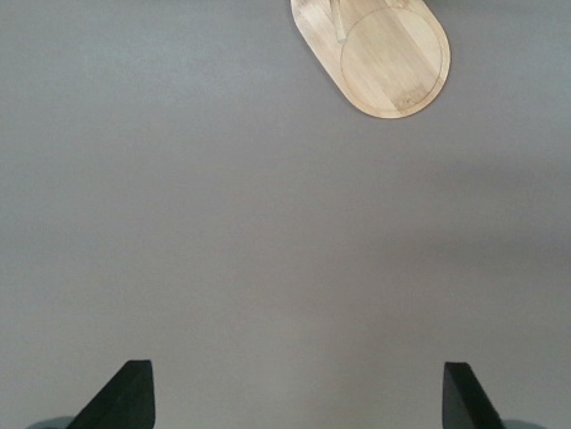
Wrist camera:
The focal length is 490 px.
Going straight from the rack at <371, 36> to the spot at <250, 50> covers 15 cm.
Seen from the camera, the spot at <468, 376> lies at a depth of 14 cm.
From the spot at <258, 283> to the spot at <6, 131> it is 37 cm.
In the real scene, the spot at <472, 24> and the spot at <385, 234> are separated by 27 cm, point to point.
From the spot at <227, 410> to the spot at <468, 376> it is 63 cm.
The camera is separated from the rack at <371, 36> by 56 cm.
